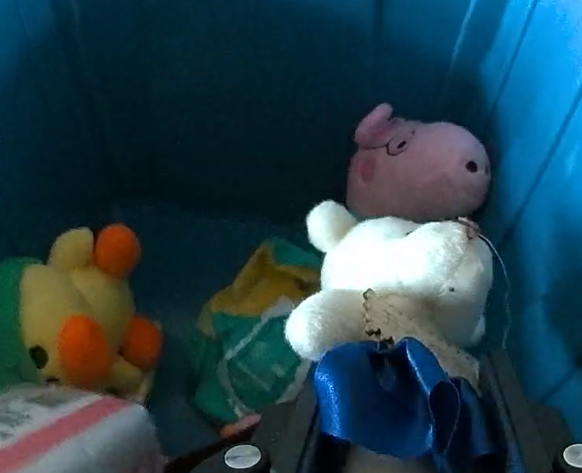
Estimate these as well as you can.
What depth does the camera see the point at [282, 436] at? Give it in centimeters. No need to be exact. 9 centimeters
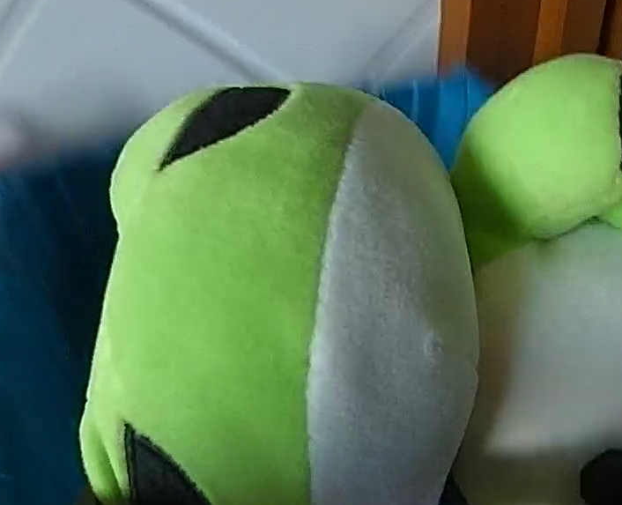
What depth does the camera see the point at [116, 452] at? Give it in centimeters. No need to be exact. 9 centimeters
